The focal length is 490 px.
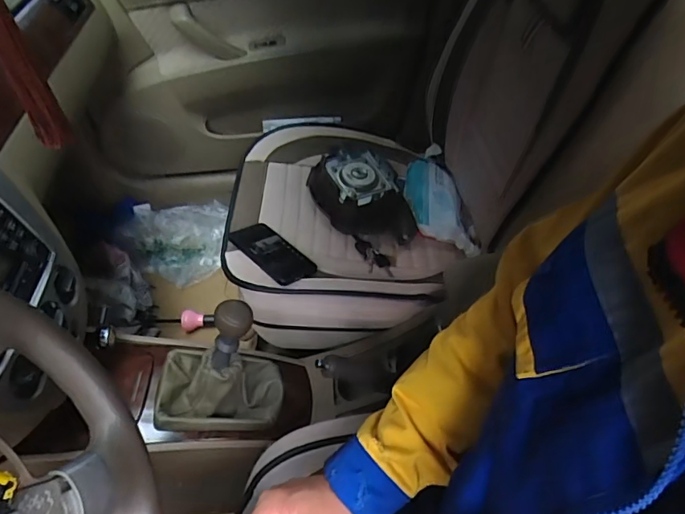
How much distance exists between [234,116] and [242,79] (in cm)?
13.2

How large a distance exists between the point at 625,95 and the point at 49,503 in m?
0.671

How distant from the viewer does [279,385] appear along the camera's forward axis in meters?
0.759

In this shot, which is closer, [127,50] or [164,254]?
[127,50]

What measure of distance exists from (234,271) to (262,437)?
285mm

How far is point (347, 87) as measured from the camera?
1.121 metres

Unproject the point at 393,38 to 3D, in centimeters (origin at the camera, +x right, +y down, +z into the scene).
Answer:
(11.4, -48.7, 109.6)

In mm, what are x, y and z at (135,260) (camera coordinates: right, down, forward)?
(-542, 9, 1288)

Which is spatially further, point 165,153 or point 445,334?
point 165,153

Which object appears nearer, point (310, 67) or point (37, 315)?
point (37, 315)

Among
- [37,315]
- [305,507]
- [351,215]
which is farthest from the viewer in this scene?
[351,215]

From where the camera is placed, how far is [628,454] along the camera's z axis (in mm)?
200

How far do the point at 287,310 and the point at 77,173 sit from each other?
0.774m

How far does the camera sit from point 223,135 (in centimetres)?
118.7

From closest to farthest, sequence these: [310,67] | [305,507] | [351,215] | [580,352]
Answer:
1. [580,352]
2. [305,507]
3. [351,215]
4. [310,67]

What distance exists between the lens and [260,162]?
3.430 ft

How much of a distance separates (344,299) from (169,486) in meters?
0.397

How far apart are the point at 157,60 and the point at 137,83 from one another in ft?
0.221

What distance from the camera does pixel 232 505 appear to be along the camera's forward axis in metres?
0.757

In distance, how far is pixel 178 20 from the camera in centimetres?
102.0

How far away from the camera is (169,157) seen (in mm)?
1233

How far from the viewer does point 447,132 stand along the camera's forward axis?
1.017 metres

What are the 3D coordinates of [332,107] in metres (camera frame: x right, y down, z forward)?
(-0.025, -0.353, 1.162)
